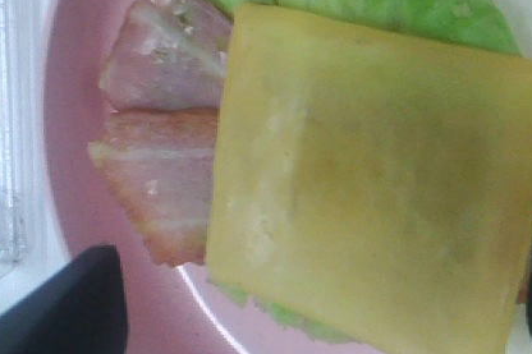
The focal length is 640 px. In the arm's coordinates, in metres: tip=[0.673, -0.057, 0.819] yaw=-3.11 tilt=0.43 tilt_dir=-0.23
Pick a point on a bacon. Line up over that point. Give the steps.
Bacon: pixel (154, 155)
Going straight down, the gripper lands at: (377, 207)
Error right in the image ≈ -0.069 m
Error up in the image ≈ 0.003 m
Image right, in the arm's axes = (cos(yaw), sin(yaw)) = (cos(-3.11), sin(-3.11)) = (-1.000, -0.032)
Image up, in the arm's axes = (-sin(yaw), cos(yaw)) = (0.032, -1.000)
Move = error right × image right + error up × image up = -0.069 × (-1.000, -0.032) + 0.003 × (0.032, -1.000) = (0.069, -0.001) m
Goal = tip + move = (0.673, -0.057) + (0.069, -0.001) = (0.742, -0.058) m
Length of the move = √(0.069² + (-0.001)²) = 0.069 m
Lined up before the move (within 0.02 m)? 0.069 ≥ 0.02, so no
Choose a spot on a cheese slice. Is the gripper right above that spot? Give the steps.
Cheese slice: pixel (381, 155)
Going straight down, the gripper lands at: (377, 207)
Error right in the image ≈ -0.001 m
Error up in the image ≈ 0.013 m
Image right, in the arm's axes = (cos(yaw), sin(yaw)) = (cos(-3.11), sin(-3.11)) = (-1.000, -0.032)
Image up, in the arm's axes = (-sin(yaw), cos(yaw)) = (0.032, -1.000)
Move = error right × image right + error up × image up = -0.001 × (-1.000, -0.032) + 0.013 × (0.032, -1.000) = (0.001, -0.013) m
Goal = tip + move = (0.673, -0.057) + (0.001, -0.013) = (0.674, -0.070) m
Length of the move = √(0.001² + (-0.013)²) = 0.013 m
Lined up (within 0.02 m)? 0.013 < 0.02, so yes
